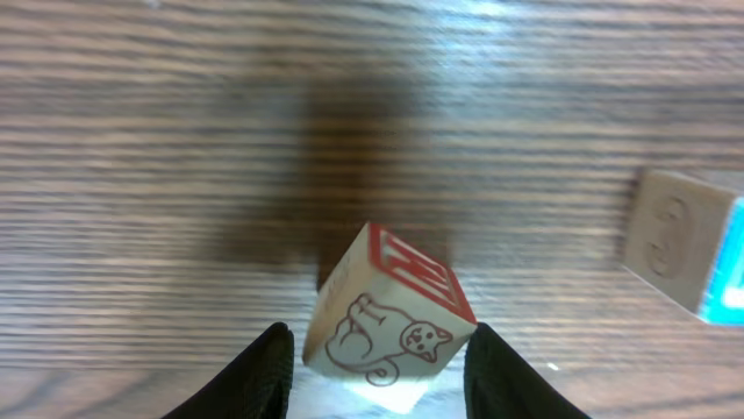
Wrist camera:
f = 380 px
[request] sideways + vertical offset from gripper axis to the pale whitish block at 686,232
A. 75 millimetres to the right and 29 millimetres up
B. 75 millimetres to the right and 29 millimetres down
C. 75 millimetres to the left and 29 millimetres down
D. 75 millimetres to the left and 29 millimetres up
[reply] A.
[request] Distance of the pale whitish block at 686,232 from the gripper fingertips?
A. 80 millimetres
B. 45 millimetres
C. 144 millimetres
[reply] A.
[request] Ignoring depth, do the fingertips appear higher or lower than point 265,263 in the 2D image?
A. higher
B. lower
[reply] B.
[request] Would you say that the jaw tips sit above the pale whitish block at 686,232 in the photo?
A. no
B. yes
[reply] A.
